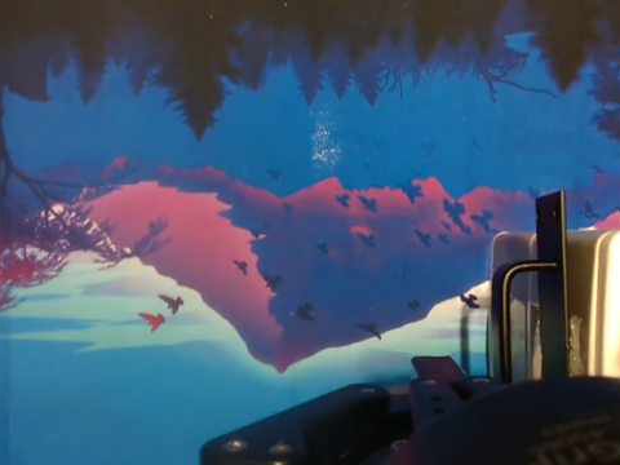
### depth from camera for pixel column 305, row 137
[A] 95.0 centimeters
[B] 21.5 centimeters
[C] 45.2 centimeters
C

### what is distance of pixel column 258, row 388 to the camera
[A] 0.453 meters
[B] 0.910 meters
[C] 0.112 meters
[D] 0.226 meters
A

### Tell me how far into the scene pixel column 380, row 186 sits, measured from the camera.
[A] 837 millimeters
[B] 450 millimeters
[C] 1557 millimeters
B

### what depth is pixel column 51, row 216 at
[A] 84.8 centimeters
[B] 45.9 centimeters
B

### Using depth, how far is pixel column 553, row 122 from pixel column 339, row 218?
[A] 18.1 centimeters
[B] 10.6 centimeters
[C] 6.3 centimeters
A

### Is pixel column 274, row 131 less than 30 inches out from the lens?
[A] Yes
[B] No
A

